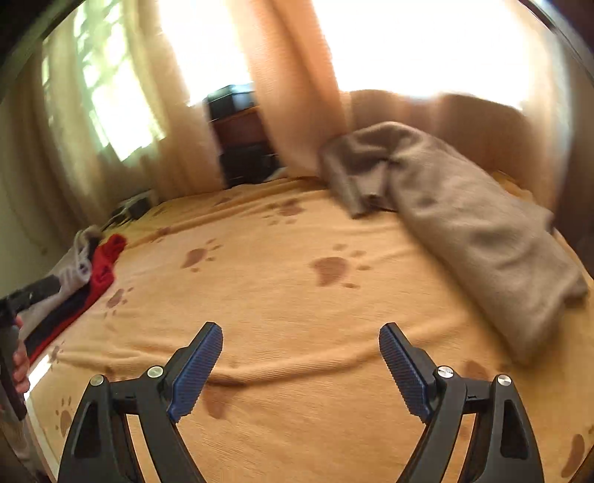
The bed at (297, 297) has a depth from the camera of 21 cm.
For the grey-brown cloth at (464, 223) versus the spot at pixel (369, 442), closer to the camera is the spot at pixel (369, 442).
In this image, the depth of the spot at pixel (341, 107) is roughly 29 cm.
The vector from the spot at pixel (369, 442) to the grey-brown cloth at (464, 223) has a length of 19 cm.
The depth at the spot at pixel (145, 259) is 33 cm.
Checking the spot at pixel (437, 387) against the spot at pixel (296, 417), the farther from the camera turns out to be the spot at pixel (296, 417).
The estimated depth of the spot at pixel (168, 311) from the camera is 22 cm.
